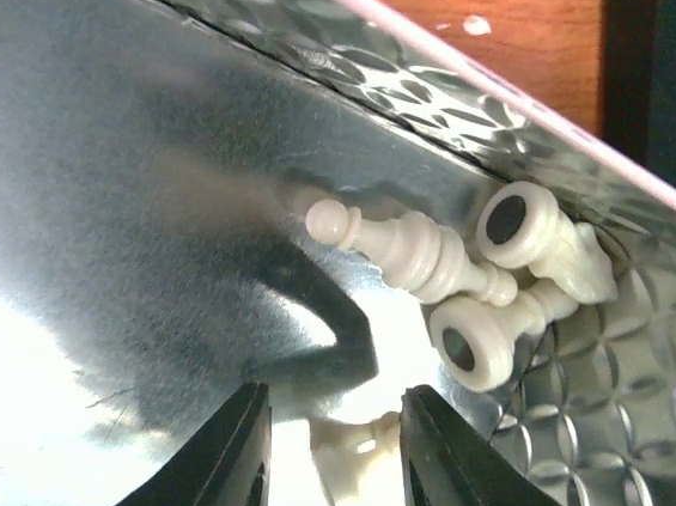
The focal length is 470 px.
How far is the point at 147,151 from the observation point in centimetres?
8.7

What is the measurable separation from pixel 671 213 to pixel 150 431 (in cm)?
10.4

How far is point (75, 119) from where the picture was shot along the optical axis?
8.3cm

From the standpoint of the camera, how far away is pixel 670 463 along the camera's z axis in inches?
3.19

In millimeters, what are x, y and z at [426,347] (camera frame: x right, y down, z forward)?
(21, 22, 110)

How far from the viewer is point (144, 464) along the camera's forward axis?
10.0cm

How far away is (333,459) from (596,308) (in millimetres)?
68

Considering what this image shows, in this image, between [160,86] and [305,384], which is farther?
[305,384]

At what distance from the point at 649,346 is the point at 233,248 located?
84 mm

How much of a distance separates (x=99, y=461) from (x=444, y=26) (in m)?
0.12

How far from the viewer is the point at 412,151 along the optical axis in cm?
9.8

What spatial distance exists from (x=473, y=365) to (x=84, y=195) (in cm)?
8.3

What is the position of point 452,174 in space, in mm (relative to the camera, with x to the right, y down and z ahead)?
(25, -17, 102)

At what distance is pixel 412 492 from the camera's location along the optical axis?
8.8 cm

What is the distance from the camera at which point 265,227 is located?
95 mm

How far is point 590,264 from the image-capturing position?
0.326 ft

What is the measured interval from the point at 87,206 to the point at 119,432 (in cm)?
4.8

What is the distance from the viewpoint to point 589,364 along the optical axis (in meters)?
0.10

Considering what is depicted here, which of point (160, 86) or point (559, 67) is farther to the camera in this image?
point (559, 67)

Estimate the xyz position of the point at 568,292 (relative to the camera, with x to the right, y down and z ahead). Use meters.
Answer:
(0.050, 0.008, 0.101)
